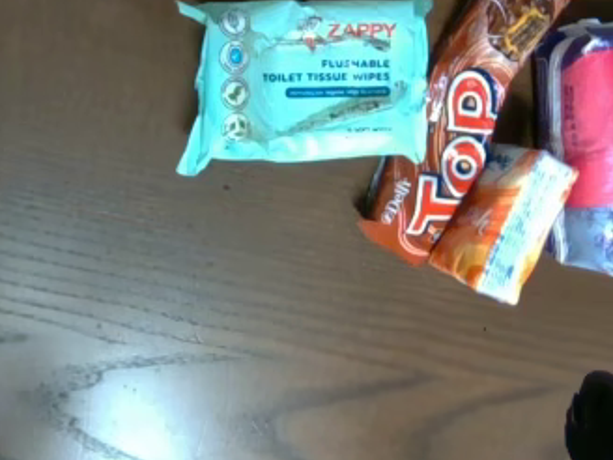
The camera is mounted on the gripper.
> Compute the depth of point column 10, row 148 in camera coordinates. Measure in cm. Spell it out.
Twenty-seven centimetres.
> Compute the depth of point column 58, row 249 in camera coordinates. Measure in cm. Spell it out.
Twenty-nine centimetres.
> Compute the depth of point column 578, row 358 in camera coordinates. Measure in cm. Spell it out.
Thirty-eight centimetres.
